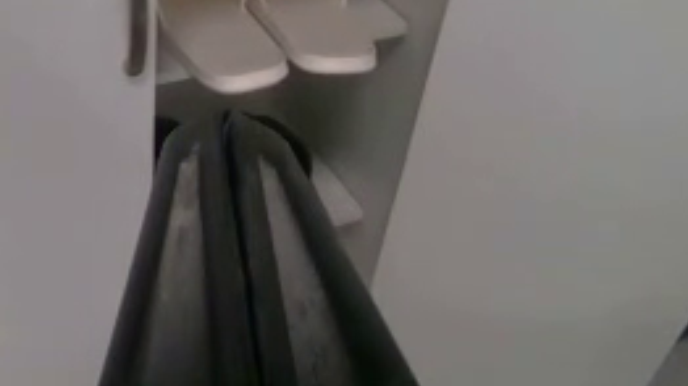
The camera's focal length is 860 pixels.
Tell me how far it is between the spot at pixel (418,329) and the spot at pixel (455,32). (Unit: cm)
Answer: 30.5 cm
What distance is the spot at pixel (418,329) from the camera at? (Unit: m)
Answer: 0.825 m
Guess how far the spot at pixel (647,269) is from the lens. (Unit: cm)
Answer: 72.9 cm
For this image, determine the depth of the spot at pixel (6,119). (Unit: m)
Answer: 0.470 m
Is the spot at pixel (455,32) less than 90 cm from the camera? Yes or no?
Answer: yes
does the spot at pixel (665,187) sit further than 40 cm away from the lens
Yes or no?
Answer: yes
